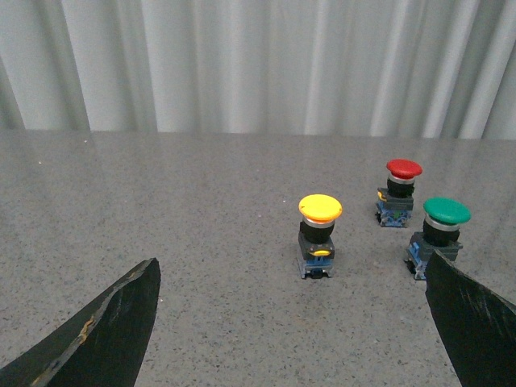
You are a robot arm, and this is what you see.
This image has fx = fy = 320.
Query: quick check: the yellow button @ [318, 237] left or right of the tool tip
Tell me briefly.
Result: I'm going with right.
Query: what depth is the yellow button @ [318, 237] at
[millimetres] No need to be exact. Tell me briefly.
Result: Close to 290 millimeters.
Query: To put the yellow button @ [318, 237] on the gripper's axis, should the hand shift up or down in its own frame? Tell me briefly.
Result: Move down.
